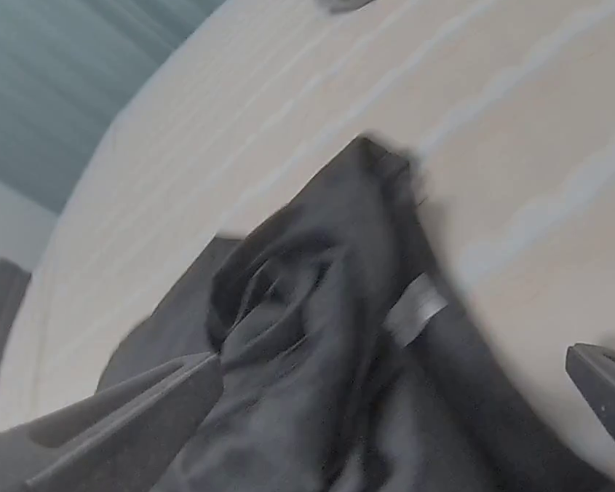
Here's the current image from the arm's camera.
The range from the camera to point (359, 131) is 235 millimeters.
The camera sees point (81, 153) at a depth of 2069 millimeters.
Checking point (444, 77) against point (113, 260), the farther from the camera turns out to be point (113, 260).
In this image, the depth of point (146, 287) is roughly 375 millimeters.
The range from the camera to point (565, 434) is 95 millimeters.
